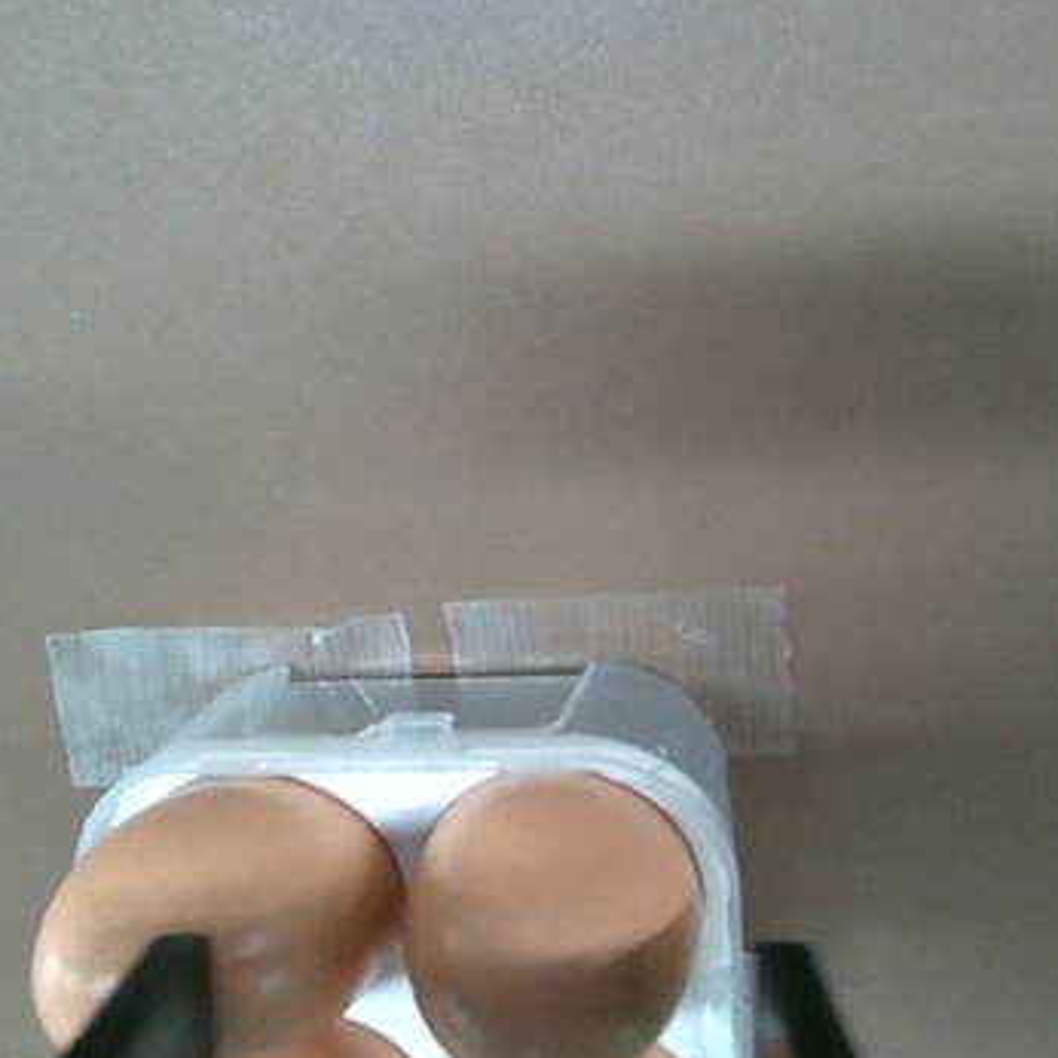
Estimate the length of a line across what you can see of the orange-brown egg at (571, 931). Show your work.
Actual size: about 3.9 cm
Edges: (405, 931), (698, 931)
Apparent size = 698 - 405 = 293 px
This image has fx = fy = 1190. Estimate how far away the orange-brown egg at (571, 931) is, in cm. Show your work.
Depth = focal length * actual size / apparent size = 1190 * 3.9 / 293 = 15.8 cm
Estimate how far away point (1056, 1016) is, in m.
0.21
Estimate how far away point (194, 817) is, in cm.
16.4
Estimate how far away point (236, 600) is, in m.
0.20
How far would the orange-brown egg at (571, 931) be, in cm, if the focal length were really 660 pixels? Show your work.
Depth = focal length * actual size / apparent size = 660 * 3.9 / 293 = 8.8 cm
